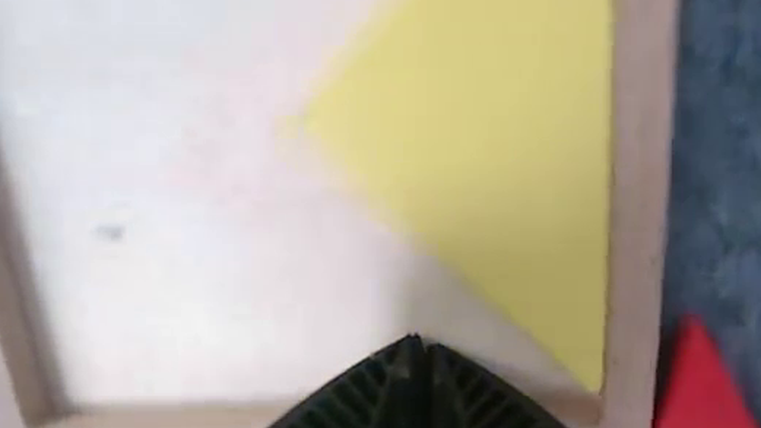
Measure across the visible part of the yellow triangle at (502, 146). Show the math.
True size ≈ 4.7 cm
Opposite edges: (321, 144), (610, 148)
Size in the image = √((610 - 321)² + (148 - 144)²) = 289 px
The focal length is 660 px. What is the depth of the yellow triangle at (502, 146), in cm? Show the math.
Distance = focal length · true size / size in the image = 660 · 4.7 / 289 = 10.7 cm
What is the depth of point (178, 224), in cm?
11.4
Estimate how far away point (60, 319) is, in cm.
12.0
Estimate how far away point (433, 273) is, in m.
0.116
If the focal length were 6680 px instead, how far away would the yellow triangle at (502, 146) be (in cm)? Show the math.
Distance = focal length · true size / size in the image = 6680 · 4.7 / 289 = 108.6 cm
